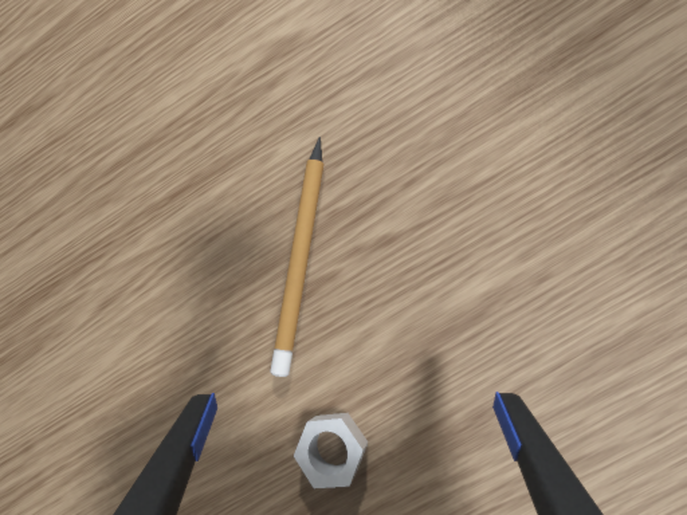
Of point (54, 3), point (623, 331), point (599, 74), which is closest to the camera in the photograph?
point (623, 331)

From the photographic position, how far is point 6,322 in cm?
23.0

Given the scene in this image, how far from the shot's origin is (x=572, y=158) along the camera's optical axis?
180 mm

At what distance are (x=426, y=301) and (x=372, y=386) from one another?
0.045 metres

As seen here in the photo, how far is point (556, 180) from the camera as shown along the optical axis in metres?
0.179

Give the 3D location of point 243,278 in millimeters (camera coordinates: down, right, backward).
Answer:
(10, -50, -203)

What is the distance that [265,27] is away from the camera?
230mm

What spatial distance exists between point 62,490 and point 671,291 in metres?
0.294

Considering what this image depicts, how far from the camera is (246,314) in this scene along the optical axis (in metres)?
0.199

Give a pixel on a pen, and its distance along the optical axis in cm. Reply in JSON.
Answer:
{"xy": [298, 264], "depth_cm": 18.9}

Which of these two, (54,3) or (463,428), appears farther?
(54,3)

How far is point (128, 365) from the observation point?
0.682ft

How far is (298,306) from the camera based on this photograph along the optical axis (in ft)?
0.617

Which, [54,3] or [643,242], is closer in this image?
[643,242]

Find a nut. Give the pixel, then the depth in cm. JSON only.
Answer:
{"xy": [314, 460], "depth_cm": 17.1}

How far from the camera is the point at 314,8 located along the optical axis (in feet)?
0.737

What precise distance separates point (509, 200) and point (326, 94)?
0.352 feet

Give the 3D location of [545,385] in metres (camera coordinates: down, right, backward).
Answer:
(0.052, 0.082, -0.165)

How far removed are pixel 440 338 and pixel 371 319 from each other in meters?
0.032
